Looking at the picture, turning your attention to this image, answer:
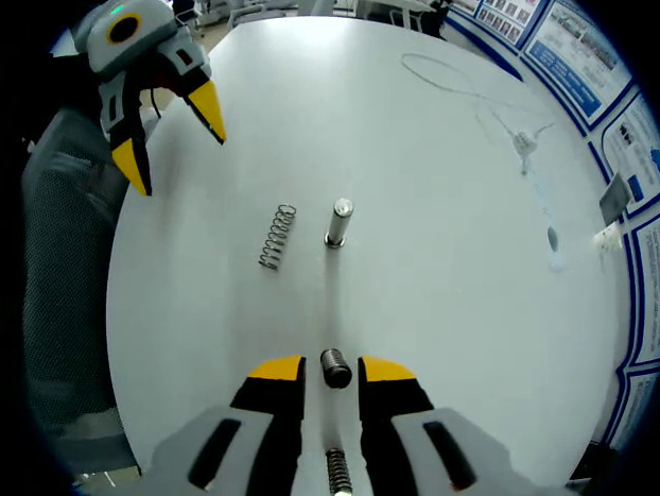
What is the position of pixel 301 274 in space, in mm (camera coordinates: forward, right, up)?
(174, -22, -21)

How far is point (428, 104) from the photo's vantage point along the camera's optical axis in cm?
25.5

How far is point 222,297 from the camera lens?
0.163m

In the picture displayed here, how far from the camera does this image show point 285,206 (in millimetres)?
189

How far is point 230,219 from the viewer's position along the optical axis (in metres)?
0.183

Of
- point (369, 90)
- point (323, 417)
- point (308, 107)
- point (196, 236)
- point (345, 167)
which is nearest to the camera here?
point (323, 417)

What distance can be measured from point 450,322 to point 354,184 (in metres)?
0.154

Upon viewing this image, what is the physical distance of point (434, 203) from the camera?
0.203 meters

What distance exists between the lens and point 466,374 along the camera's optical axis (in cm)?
15.7

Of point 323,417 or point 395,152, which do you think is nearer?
point 323,417

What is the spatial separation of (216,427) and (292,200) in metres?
0.175

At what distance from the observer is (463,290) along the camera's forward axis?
0.590 feet

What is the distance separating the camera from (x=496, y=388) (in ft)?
0.497

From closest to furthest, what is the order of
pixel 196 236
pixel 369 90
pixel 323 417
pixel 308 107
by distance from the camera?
pixel 323 417
pixel 196 236
pixel 308 107
pixel 369 90

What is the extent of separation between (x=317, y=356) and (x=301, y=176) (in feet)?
0.510

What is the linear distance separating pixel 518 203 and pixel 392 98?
0.741 feet

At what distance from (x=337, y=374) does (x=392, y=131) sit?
0.246m

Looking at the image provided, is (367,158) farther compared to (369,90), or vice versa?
(369,90)

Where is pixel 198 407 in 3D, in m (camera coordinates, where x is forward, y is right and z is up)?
(0.132, -0.114, -0.137)

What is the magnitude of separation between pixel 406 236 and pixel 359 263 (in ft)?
0.168

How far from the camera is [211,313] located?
159mm

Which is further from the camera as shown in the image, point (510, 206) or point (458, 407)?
point (510, 206)

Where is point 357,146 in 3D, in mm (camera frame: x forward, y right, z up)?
(216, 28, 107)
